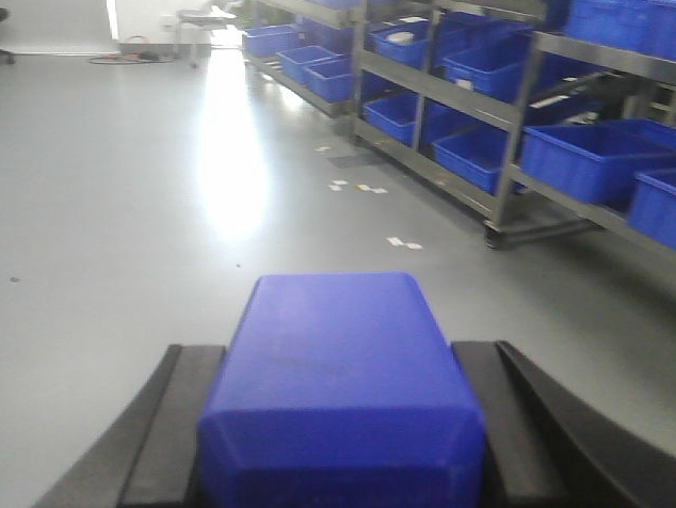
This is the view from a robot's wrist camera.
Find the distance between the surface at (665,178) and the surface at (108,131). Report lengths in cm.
285.7 cm

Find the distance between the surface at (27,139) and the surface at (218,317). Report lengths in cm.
197.4 cm

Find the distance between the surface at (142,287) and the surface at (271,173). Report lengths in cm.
115.6 cm

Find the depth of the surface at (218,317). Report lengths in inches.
68.0 in

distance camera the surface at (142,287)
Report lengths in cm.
183.3 cm

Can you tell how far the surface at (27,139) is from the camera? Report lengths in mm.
2912 mm

